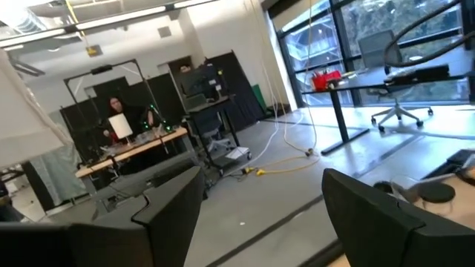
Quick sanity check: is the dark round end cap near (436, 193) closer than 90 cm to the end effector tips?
Yes.

